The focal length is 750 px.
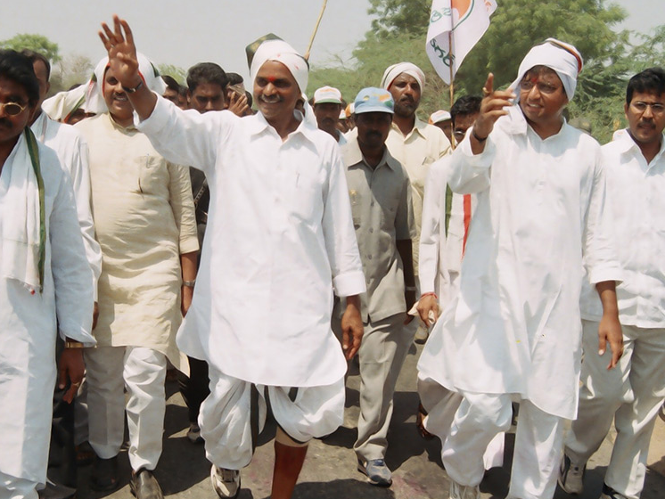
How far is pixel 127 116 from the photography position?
4.23 metres

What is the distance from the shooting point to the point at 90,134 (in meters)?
4.24

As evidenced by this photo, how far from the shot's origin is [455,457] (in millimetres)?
4007

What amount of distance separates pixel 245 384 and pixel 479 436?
4.07 ft

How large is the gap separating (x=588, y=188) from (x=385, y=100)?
138cm

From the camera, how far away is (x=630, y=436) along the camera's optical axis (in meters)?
4.34

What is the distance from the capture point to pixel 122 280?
164 inches

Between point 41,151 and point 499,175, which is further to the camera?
point 499,175

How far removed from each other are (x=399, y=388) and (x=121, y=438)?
8.72 feet

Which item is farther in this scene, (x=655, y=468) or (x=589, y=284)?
(x=655, y=468)

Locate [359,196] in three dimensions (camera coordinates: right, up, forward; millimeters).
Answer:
(170, 337, 4756)

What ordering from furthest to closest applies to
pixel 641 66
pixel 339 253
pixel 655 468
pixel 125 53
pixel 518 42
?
pixel 518 42 → pixel 641 66 → pixel 655 468 → pixel 339 253 → pixel 125 53

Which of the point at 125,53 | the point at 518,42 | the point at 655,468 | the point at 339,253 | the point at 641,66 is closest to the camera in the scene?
the point at 125,53

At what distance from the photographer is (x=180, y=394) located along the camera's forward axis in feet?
18.8

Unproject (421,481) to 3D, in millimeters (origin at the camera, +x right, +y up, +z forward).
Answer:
(524, -1380, 4564)

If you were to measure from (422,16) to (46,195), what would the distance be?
1298 inches

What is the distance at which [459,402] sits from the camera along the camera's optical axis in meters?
4.24

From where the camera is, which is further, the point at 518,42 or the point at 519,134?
the point at 518,42

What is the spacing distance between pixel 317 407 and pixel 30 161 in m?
1.70

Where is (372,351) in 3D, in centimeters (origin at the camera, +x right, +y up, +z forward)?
(24, -63, 470)

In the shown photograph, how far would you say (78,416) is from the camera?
442cm

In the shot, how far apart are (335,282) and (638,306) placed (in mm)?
1715

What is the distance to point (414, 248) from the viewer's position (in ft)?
21.8
